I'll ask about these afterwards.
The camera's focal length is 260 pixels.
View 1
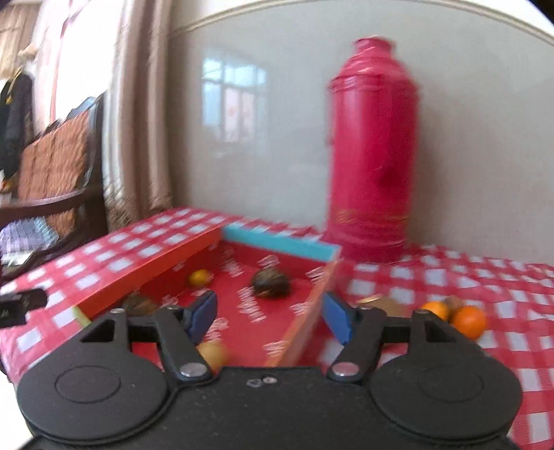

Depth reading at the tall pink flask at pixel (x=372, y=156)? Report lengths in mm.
326 millimetres
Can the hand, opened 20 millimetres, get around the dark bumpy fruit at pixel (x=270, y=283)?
nope
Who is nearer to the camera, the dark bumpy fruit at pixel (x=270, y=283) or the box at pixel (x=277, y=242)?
the dark bumpy fruit
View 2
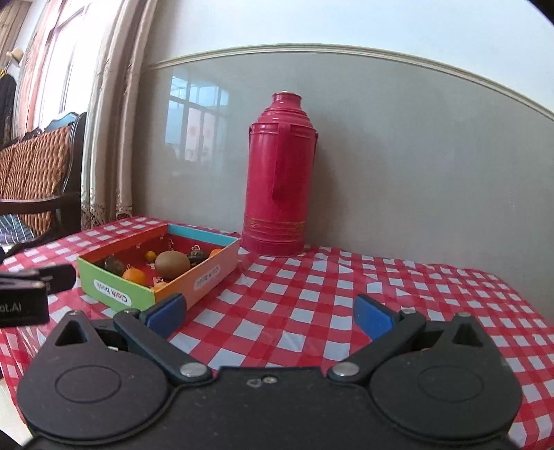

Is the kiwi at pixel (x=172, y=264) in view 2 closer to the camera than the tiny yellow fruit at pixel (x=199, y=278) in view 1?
nope
